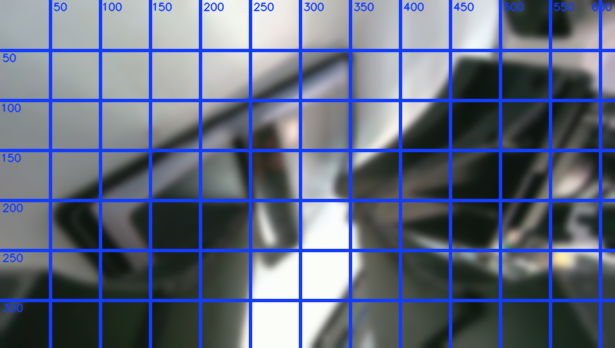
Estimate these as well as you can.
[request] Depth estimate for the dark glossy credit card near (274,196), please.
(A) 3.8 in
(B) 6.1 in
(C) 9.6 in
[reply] (B) 6.1 in
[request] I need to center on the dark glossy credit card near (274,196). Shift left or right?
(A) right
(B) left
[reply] (B) left
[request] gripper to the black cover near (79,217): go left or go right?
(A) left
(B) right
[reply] (A) left
